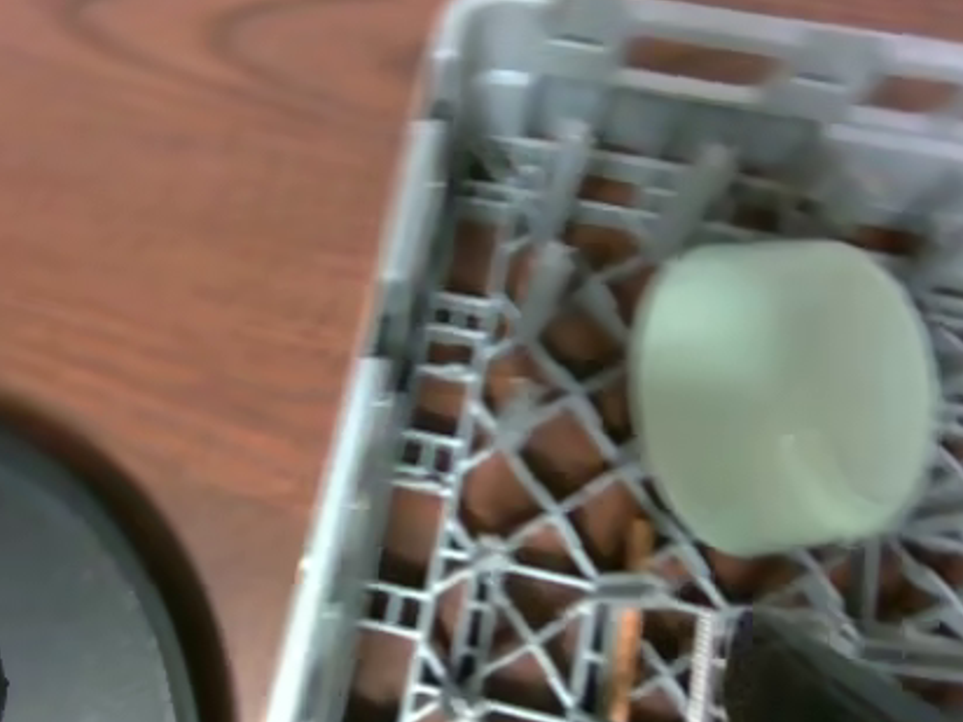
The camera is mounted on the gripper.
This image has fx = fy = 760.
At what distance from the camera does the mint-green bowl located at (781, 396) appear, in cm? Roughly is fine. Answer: Estimated at 23 cm.
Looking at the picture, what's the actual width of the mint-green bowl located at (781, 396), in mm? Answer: Looks like 108 mm.
